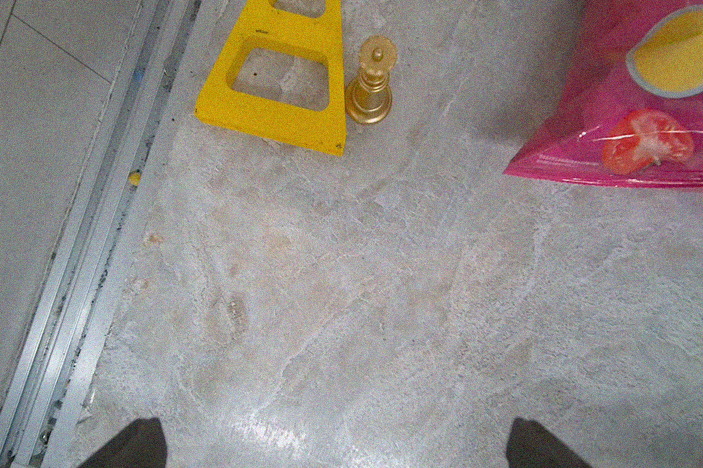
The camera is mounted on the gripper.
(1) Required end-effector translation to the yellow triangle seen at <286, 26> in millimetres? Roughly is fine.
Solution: left by 33 millimeters; up by 83 millimeters; forward by 200 millimeters
